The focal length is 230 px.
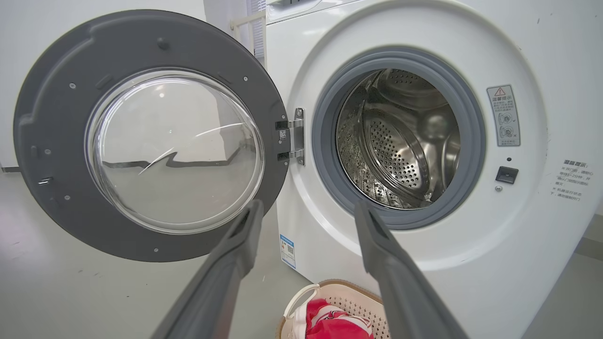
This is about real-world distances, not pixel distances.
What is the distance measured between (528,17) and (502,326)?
451 mm

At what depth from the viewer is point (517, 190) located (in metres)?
0.32

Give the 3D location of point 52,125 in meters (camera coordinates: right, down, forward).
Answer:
(-0.373, -0.095, 0.333)

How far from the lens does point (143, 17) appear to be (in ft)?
1.15

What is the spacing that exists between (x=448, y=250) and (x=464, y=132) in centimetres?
21.0

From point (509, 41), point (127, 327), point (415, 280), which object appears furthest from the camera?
point (127, 327)

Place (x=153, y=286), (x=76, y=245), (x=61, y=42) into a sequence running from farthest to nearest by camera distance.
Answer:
(x=76, y=245) → (x=153, y=286) → (x=61, y=42)

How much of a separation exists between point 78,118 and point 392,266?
1.581 ft

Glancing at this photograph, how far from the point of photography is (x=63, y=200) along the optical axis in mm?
367

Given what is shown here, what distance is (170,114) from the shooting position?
40.2 cm

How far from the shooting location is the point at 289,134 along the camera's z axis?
56.1cm

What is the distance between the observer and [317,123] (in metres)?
0.54

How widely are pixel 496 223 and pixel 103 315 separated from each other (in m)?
1.01

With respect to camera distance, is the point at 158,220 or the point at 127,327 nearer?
the point at 158,220

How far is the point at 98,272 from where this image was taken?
2.736ft

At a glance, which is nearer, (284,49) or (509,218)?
(509,218)

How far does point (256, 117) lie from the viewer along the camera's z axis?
1.636ft

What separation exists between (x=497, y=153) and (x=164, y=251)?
618 millimetres

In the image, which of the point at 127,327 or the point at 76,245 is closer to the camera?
the point at 127,327

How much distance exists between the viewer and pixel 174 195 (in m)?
0.45

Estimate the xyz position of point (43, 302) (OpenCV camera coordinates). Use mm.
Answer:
(-830, 371, 702)

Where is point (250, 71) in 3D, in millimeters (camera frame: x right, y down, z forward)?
(-98, -234, 461)

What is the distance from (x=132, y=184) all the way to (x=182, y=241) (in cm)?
15.6
